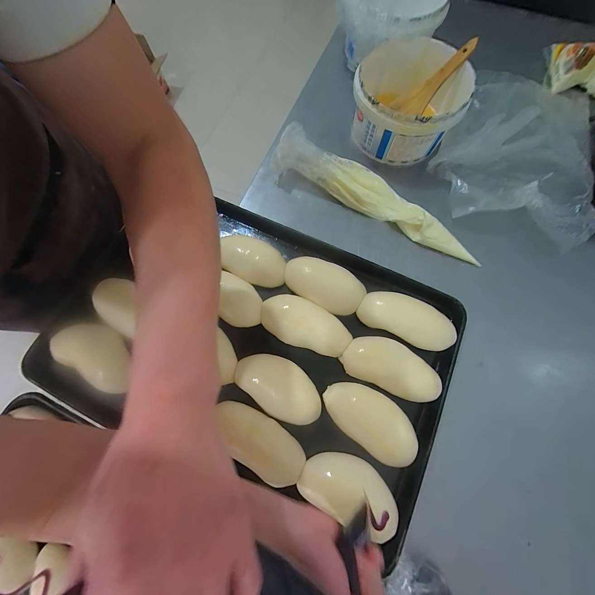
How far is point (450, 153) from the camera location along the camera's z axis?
496 millimetres

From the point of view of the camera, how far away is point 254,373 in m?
0.407

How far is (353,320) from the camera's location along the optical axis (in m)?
0.444

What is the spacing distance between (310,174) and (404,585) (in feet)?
2.000

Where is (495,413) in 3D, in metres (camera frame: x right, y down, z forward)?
(0.306, 0.179, 0.411)

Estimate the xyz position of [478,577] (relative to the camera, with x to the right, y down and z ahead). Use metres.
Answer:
(0.234, 0.361, 0.344)

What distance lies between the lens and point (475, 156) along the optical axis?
19.79 inches

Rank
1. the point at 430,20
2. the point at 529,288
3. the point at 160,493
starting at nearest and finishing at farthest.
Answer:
1. the point at 160,493
2. the point at 529,288
3. the point at 430,20

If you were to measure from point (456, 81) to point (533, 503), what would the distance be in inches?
27.84

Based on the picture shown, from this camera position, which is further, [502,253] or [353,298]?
[502,253]

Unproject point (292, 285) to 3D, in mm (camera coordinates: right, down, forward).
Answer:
(-8, -20, 456)

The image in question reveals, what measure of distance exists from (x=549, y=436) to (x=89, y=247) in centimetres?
81.6

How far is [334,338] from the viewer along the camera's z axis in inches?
16.22

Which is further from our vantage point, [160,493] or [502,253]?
[502,253]

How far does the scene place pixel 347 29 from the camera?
588 mm

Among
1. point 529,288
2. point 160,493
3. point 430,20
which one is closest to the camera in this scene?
point 160,493

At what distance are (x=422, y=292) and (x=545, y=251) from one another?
0.808 feet

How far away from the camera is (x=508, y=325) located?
0.454 metres

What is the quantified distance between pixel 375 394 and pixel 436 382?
0.088 m

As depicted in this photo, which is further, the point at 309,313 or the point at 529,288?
the point at 529,288

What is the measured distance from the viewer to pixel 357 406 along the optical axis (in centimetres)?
38.9

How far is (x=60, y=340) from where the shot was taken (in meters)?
0.408

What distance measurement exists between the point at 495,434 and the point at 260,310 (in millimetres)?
407
